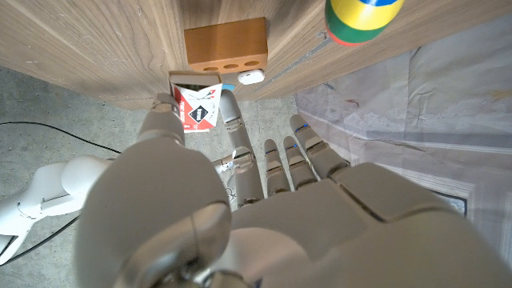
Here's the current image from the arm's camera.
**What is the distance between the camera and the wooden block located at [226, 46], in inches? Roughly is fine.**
9 in

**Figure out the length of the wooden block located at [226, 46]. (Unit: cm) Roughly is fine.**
10 cm

